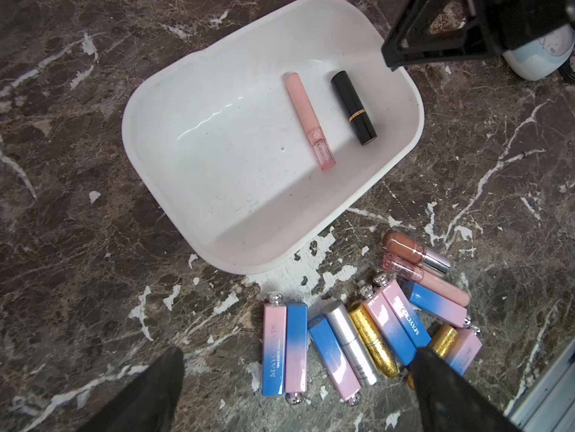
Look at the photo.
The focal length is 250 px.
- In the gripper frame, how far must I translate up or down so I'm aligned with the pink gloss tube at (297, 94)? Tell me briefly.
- 75 millimeters up in the tool frame.
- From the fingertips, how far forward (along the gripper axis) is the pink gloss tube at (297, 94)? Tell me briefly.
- About 232 millimeters along the axis.
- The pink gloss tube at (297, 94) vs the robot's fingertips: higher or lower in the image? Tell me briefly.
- In the image, the pink gloss tube at (297, 94) appears higher than the robot's fingertips.
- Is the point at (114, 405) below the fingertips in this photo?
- Yes.
